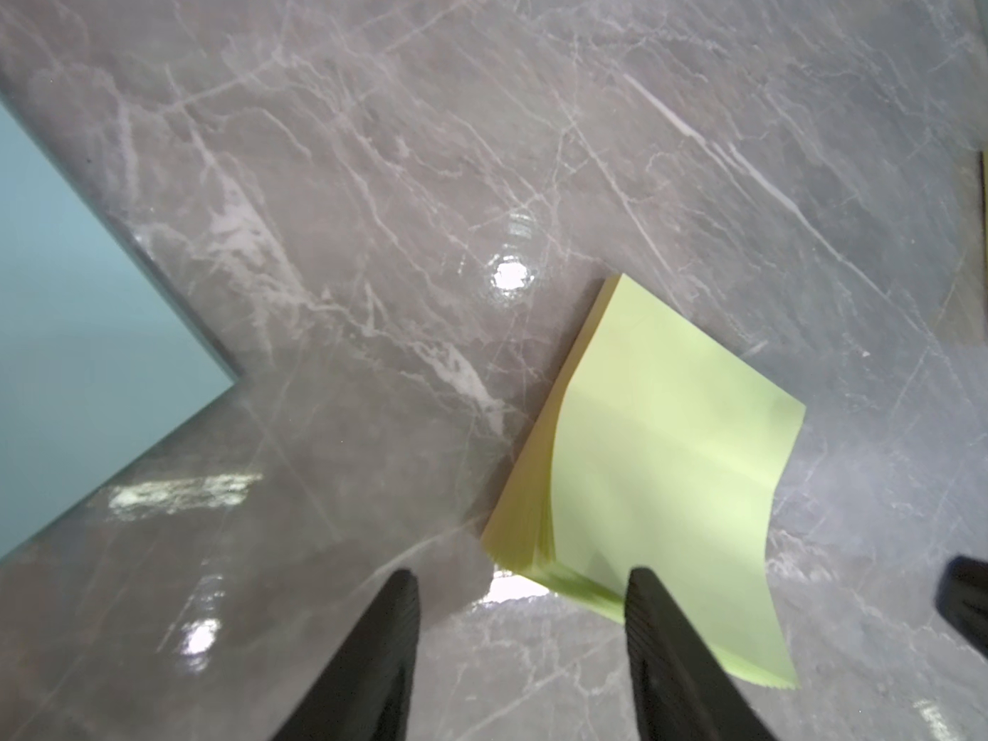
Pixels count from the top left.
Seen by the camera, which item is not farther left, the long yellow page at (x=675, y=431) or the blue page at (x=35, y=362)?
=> The long yellow page
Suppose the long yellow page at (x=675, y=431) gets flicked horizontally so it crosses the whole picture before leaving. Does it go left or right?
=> Left
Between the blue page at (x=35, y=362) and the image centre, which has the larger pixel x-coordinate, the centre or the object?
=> The centre
